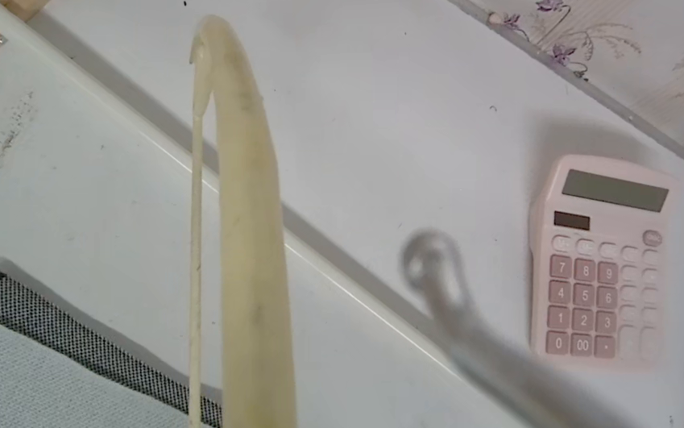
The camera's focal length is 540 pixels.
Query: Find the depth of the point at (109, 197). Answer in millimetres.
Result: 328
Query: If I'm looking through this camera, how far away is the point at (321, 22)? Answer in millimetres.
Result: 399
Query: Need depth of the point at (41, 303) from the camera. Answer in millimetres.
Result: 300
Query: Please tell me the depth of the point at (433, 382) as seen from the camera. Answer in millimetres.
Result: 375
Query: So how far is the point at (433, 382) from the point at (41, 303)? Answer in millimetres.
Result: 248
Query: Length of the straight line joining the point at (67, 85) and the point at (587, 92)? Answer in millimetres.
Result: 440
Query: For this image, determine the depth of the point at (67, 85). Answer in millimetres.
Result: 332
Query: Pick the nearer of the point at (587, 92) and the point at (499, 291).
Result: point at (499, 291)
